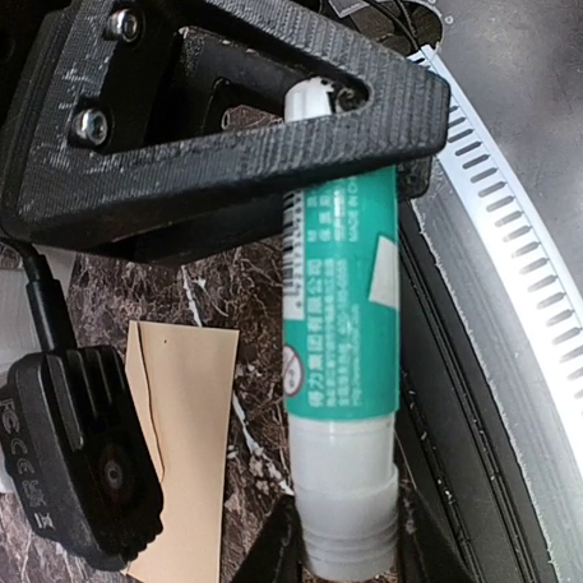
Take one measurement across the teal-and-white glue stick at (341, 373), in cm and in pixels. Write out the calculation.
Physical size ≈ 2.1 cm
Opposite edges: (283, 373), (398, 373)
Apparent size = 398 - 283 = 115 px
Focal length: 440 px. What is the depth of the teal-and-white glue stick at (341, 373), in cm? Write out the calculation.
Depth = focal length · physical size / apparent size = 440 · 2.1 / 115 = 8.0 cm
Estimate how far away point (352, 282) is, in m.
0.076
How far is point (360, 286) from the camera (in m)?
0.076
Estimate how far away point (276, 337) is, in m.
0.283
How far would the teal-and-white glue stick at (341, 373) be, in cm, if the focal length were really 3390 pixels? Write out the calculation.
Depth = focal length · physical size / apparent size = 3390 · 2.1 / 115 = 61.9 cm
